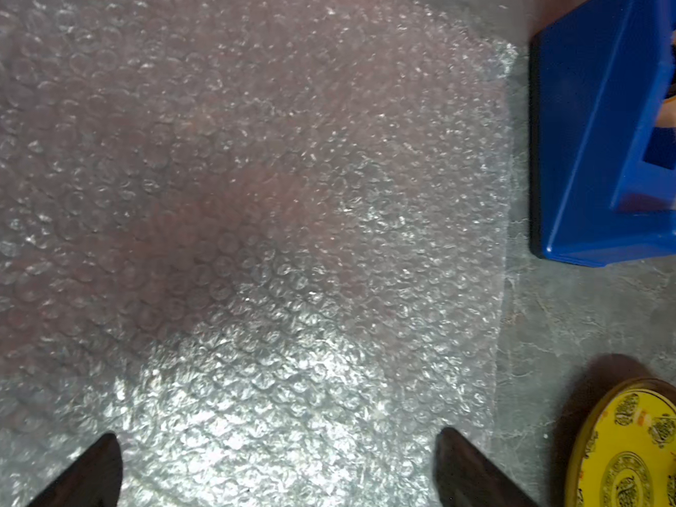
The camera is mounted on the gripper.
**Range to point column 328, row 464?**
Roughly 174 millimeters.

**Need depth of point column 491, row 279 from the camera.**
It's roughly 228 millimeters from the lens.

**What's the camera's distance to point column 92, row 290?**
That's 131 millimeters.

**Does point column 398, row 88 sit beyond the 100 millimeters mark from the camera?**
yes

**Which is nearer to the camera, would you say: point column 515, row 74 or point column 363, row 412?**
Point column 363, row 412, I think.

**In this picture, how far from the camera is point column 249, row 430?**
I'd say 158 millimeters.

**How much is the distance from point column 249, row 430 to point column 515, row 74?**
Around 275 millimeters.

